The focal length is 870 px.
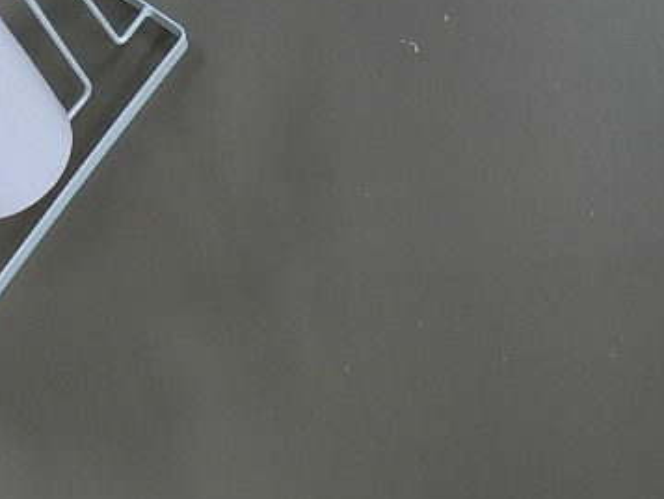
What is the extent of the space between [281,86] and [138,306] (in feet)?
0.48

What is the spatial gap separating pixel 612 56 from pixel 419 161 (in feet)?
0.42

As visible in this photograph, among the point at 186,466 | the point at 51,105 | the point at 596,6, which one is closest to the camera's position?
the point at 51,105

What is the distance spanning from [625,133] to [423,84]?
118 mm

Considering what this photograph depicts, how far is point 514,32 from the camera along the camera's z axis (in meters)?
0.50

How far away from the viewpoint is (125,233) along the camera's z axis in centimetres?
46.6

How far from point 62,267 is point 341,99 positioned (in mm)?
179

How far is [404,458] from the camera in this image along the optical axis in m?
0.45

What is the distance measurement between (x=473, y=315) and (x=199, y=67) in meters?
0.20

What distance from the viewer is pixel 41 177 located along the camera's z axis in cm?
37.7

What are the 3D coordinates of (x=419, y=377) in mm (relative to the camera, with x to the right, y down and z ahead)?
(46, 68, 460)

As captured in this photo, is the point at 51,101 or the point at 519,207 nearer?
the point at 51,101

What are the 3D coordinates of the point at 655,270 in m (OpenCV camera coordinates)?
(0.178, 0.012, 0.480)

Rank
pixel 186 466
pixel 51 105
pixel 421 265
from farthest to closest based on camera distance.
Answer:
pixel 421 265
pixel 186 466
pixel 51 105

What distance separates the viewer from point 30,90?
355 mm

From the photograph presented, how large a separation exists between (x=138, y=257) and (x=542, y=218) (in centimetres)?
22.2

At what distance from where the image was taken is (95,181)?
47.1 cm

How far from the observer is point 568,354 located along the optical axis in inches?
18.39

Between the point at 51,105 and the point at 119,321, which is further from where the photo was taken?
the point at 119,321

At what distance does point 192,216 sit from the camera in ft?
1.54

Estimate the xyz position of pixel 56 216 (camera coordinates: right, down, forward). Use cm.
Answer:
(-14.9, -1.8, 46.5)

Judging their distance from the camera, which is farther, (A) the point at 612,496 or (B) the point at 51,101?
(A) the point at 612,496

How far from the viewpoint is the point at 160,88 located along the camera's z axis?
1.590 ft
